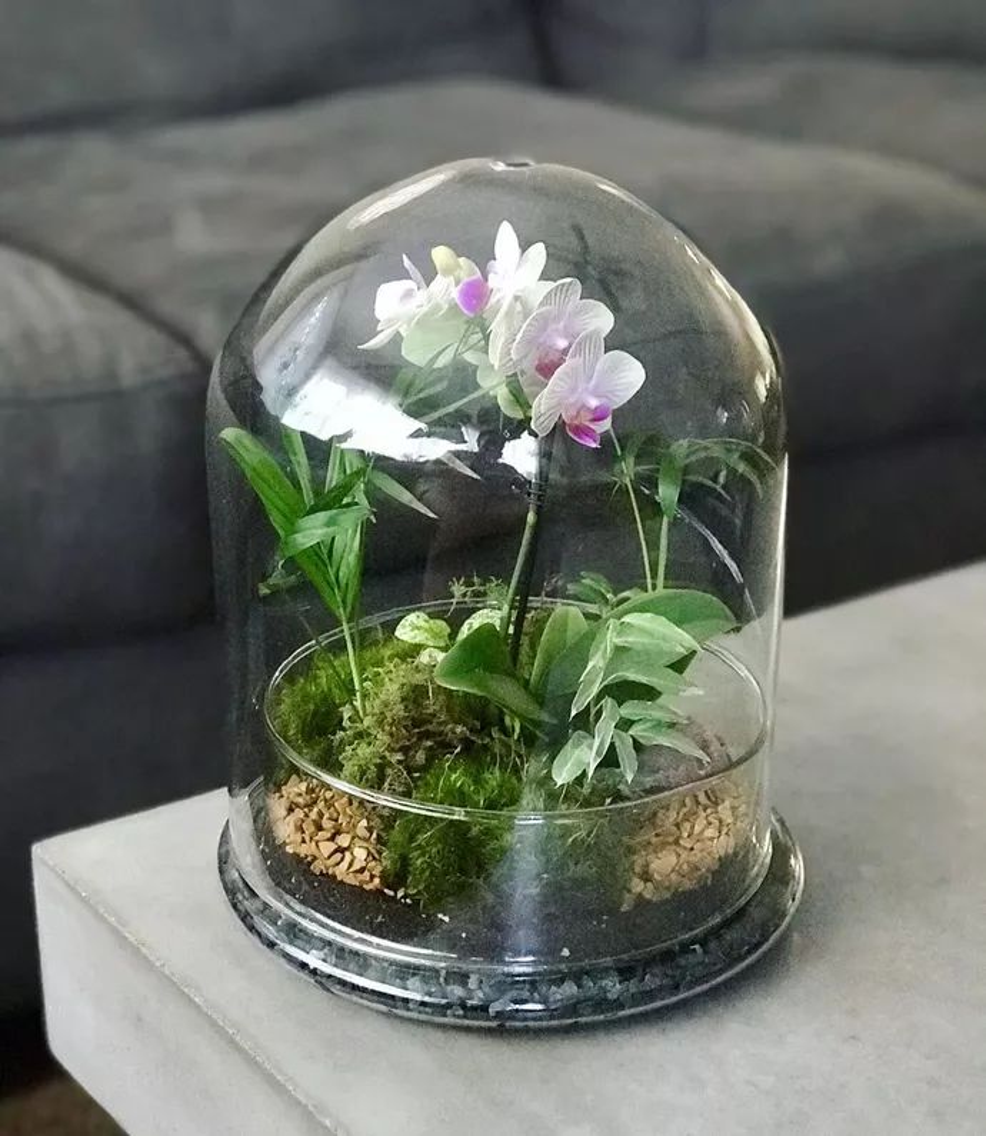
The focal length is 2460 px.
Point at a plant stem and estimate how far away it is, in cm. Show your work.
Location: (526, 550)
Edges: (512, 659), (552, 430)
Size in pixels = √((552 - 512)² + (659 - 430)²) = 232 px
Real size ≈ 8.9 cm
Distance from the camera = focal length · real size / size in pixels = 2460 · 8.9 / 232 = 94.4 cm
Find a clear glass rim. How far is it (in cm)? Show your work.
Location: (498, 815)
Edges: (266, 725), (755, 755)
Size in pixels = √((755 - 266)² + (755 - 725)²) = 490 px
Real size ≈ 18.4 cm
Distance from the camera = focal length · real size / size in pixels = 2460 · 18.4 / 490 = 92.4 cm
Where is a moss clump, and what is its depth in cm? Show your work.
Location: (412, 729)
Edges: (335, 739), (486, 720)
Size in pixels = √((486 - 335)² + (739 - 720)²) = 152 px
Real size ≈ 5.8 cm
Distance from the camera = focal length · real size / size in pixels = 2460 · 5.8 / 152 = 93.9 cm
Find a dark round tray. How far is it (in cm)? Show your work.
Location: (532, 989)
Edges: (266, 946), (780, 933)
Size in pixels = √((780 - 266)² + (946 - 933)²) = 514 px
Real size ≈ 18.9 cm
Distance from the camera = focal length · real size / size in pixels = 2460 · 18.9 / 514 = 90.5 cm
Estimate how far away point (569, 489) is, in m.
0.958
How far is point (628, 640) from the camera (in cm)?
90.9
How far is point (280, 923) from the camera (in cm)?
93.1
